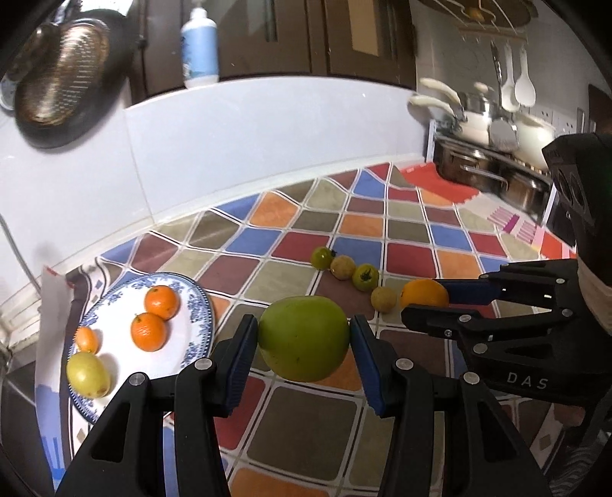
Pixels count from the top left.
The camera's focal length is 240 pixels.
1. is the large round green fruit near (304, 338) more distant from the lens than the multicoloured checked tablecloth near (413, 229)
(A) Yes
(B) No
B
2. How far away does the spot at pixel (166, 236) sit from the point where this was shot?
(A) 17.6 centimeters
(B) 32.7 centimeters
B
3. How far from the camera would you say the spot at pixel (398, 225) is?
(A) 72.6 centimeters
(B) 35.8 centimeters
B
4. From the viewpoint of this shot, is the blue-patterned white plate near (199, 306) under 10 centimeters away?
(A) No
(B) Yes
A
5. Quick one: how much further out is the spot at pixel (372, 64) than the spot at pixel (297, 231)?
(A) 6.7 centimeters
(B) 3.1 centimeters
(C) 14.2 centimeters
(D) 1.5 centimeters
A
